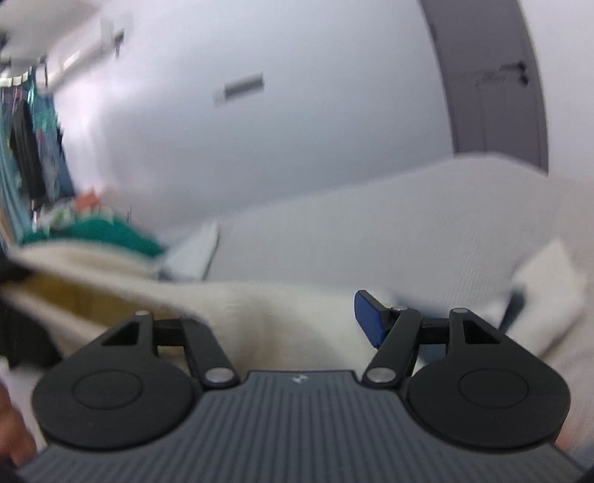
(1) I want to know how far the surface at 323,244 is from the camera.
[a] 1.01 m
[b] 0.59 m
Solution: b
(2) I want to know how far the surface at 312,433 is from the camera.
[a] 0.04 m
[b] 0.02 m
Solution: a
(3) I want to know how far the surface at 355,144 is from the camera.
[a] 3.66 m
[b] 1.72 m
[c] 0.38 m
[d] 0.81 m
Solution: b
